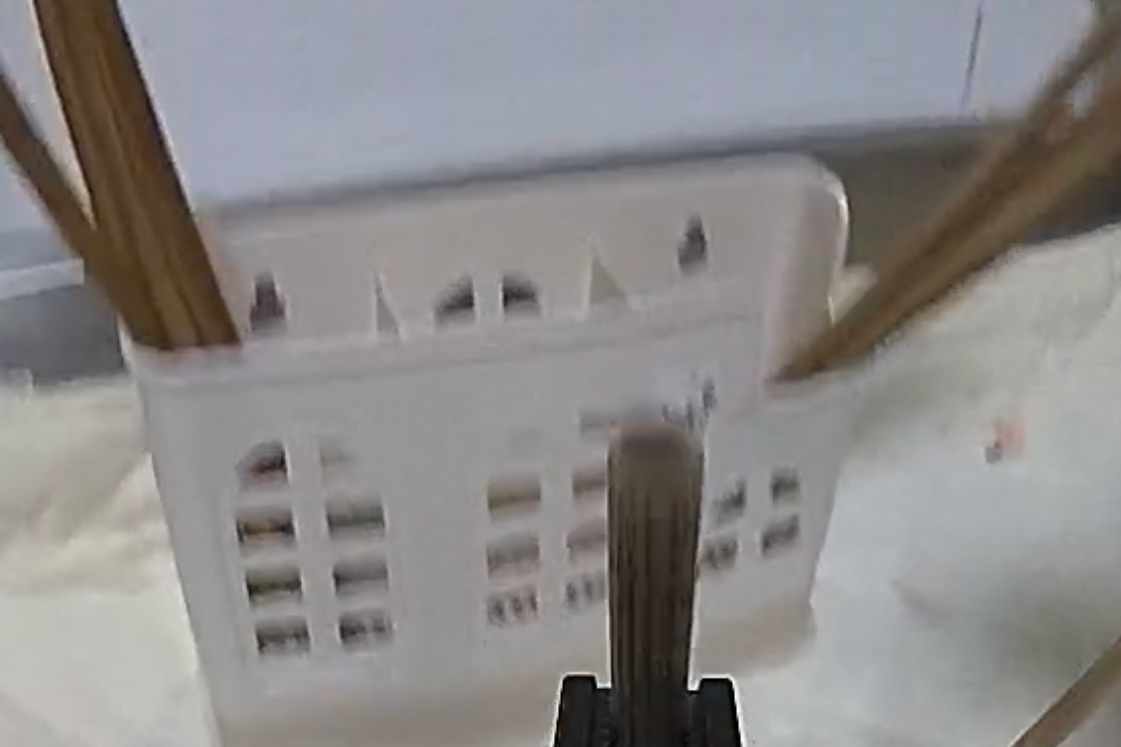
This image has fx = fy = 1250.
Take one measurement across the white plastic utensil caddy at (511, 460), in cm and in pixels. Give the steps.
Physical size ≈ 14.6 cm
Edges: (476, 188), (543, 704)
Apparent size = √((543 - 476)² + (704 - 188)²) = 520 px
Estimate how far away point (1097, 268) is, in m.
0.53
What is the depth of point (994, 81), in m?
0.50
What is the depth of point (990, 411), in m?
0.51
